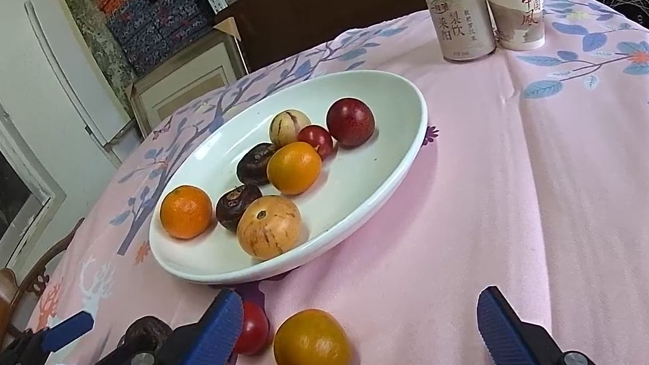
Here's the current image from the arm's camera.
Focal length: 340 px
Verify: width of the red apple near x=348, y=119 > 1 in?
=> yes
which is nearer, the drink can near x=455, y=0 or the dark purple fruit near x=235, y=201
=> dark purple fruit
